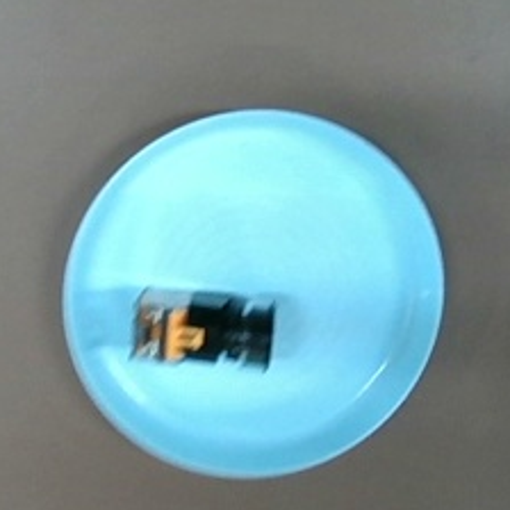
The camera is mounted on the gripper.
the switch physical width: 3.4 centimeters
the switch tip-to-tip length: 6.5 centimeters
